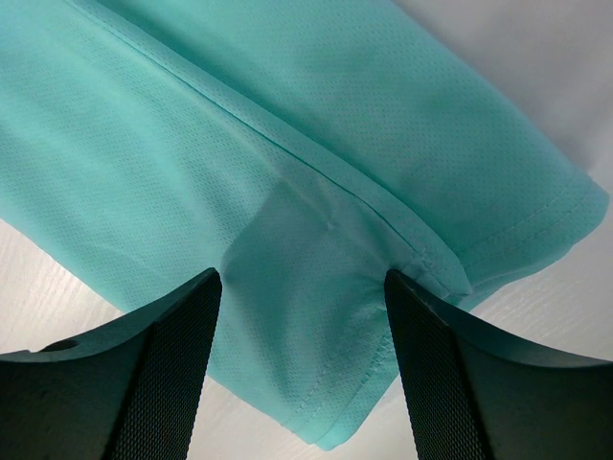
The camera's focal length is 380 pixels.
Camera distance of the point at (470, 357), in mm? Maybe 71 millimetres.
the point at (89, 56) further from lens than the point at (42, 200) no
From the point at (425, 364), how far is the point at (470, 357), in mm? Around 29 millimetres, point to point.
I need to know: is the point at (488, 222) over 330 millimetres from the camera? no
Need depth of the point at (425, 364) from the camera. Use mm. It's about 97 millimetres away.
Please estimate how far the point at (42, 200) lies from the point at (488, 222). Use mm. It comes to 188 millimetres.
